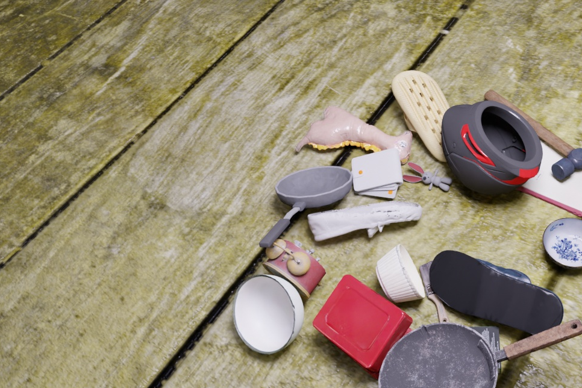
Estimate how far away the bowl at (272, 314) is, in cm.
108.3
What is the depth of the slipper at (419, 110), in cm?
134.1
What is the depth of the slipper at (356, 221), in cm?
119.6
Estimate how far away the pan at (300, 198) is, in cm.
117.9
